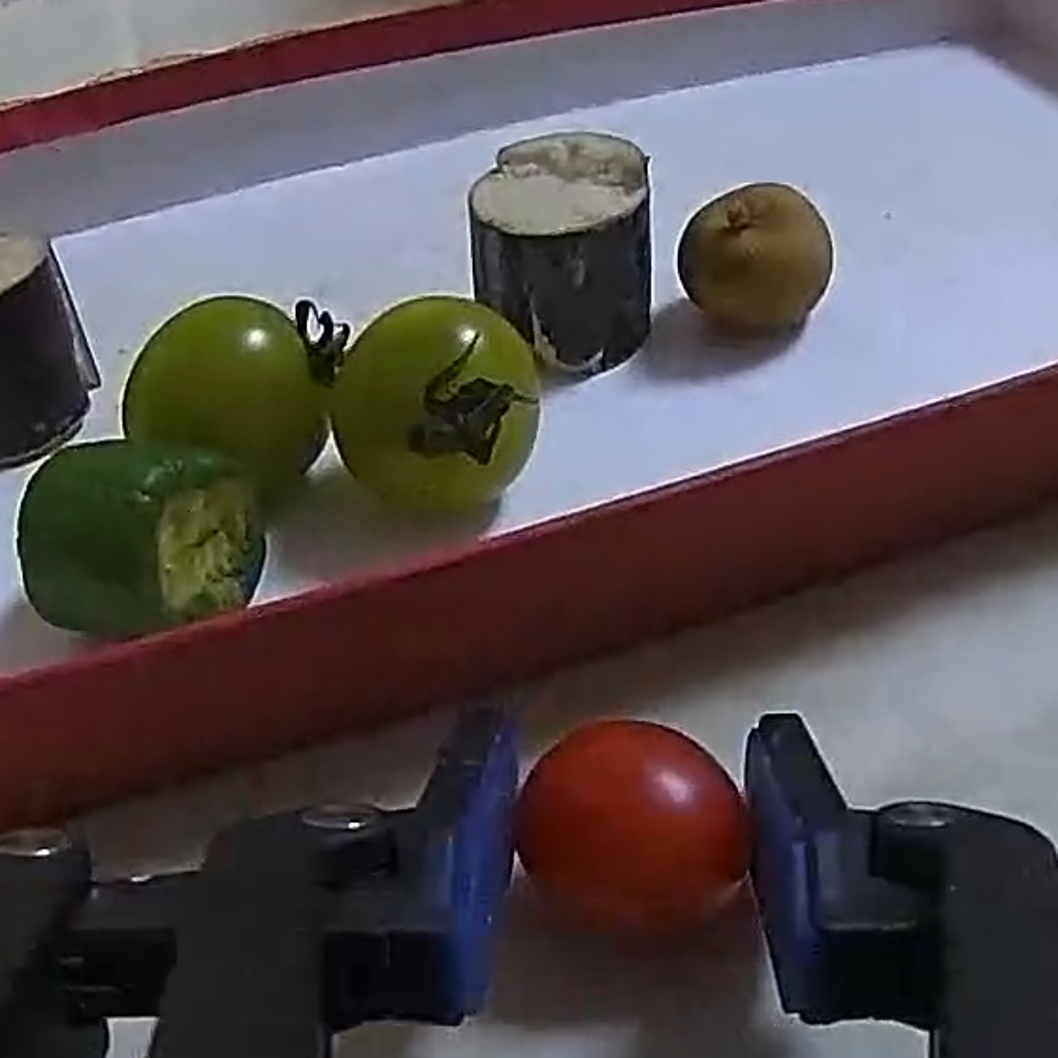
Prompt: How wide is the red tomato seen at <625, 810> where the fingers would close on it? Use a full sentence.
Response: The red tomato seen at <625, 810> has a width of 24 mm.

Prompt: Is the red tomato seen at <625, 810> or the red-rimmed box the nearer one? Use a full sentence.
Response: Of the red tomato seen at <625, 810> and the red-rimmed box, the one in front from the camera's view is the red tomato.

